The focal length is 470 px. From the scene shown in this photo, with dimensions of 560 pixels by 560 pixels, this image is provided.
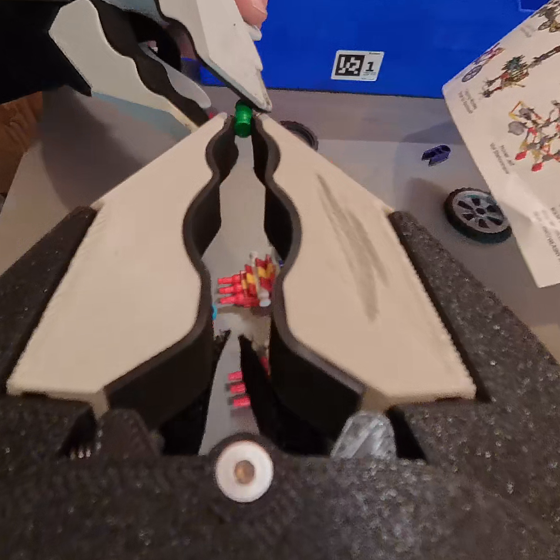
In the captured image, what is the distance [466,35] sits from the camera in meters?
0.357

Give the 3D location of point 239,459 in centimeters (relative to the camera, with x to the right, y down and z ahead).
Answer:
(-0.5, 1.9, 5.9)

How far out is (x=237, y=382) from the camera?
0.253 m

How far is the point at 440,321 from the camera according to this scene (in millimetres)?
79

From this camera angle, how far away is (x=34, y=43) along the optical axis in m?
0.259

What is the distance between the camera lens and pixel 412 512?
0.185ft

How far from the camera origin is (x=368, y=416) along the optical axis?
67 millimetres

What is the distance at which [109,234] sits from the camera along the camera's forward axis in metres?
0.087

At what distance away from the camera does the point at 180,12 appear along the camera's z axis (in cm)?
14.2

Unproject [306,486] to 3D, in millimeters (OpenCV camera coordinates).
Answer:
(2, 21, 57)

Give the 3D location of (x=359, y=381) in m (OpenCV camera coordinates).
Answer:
(0.011, 0.013, 0.071)

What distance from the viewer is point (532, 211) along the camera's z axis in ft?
0.719
